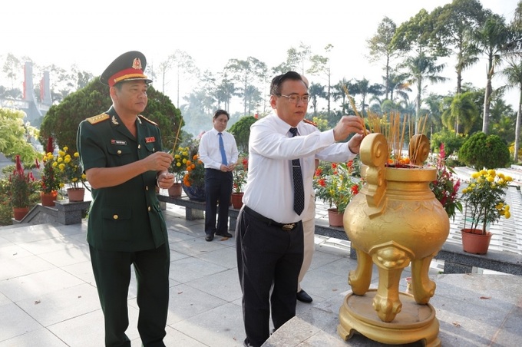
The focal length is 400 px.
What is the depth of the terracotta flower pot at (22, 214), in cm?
708.2
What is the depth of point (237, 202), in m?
5.719
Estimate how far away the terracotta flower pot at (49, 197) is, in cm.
646.5
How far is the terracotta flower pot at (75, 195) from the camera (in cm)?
625.4
